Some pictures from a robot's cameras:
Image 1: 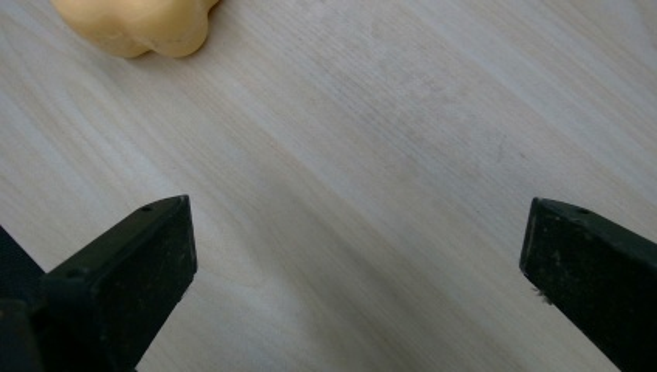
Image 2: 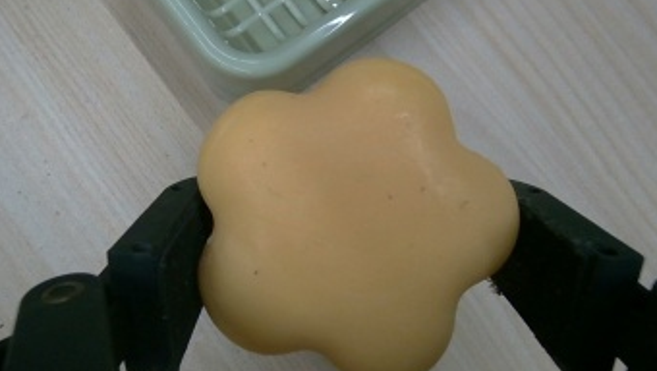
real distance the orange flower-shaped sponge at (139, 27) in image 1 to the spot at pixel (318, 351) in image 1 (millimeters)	140
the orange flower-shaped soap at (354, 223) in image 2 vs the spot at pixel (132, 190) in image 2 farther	spot at pixel (132, 190) in image 2
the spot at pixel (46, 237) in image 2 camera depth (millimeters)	143
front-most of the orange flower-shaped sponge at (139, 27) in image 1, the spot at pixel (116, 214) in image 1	orange flower-shaped sponge at (139, 27) in image 1
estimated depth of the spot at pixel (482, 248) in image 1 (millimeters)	136
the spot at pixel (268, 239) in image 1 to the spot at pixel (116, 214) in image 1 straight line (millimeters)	69
